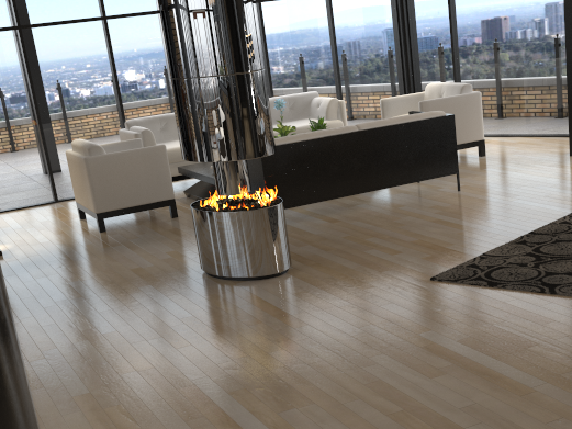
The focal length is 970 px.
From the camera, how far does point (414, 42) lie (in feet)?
44.5

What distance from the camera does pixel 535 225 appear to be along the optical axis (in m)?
7.79

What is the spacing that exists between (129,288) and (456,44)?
23.4 feet

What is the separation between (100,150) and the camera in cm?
980

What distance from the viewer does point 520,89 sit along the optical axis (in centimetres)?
1251

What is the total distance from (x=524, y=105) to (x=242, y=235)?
6526 mm

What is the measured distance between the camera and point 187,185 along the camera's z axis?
1208 cm

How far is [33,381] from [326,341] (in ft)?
5.62

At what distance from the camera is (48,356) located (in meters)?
6.09

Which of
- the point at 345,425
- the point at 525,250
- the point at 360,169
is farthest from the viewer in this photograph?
the point at 360,169

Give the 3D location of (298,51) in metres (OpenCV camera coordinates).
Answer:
(0.17, -2.11, 13.08)

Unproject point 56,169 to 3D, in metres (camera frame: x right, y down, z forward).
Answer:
(-2.75, -0.52, 12.06)

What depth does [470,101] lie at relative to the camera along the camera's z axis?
37.0 feet

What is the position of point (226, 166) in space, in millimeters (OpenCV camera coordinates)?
(-432, -347, 7311)

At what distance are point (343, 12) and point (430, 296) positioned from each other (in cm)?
770

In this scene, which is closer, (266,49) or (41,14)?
(41,14)

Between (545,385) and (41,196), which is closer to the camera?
(545,385)

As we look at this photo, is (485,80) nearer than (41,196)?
No

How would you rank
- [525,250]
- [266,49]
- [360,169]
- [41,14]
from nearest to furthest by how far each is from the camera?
[525,250]
[360,169]
[41,14]
[266,49]

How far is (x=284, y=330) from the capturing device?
5.96 metres

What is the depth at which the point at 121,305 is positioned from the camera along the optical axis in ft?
23.1

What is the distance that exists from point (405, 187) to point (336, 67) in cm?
355

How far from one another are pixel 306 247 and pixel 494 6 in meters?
5.87
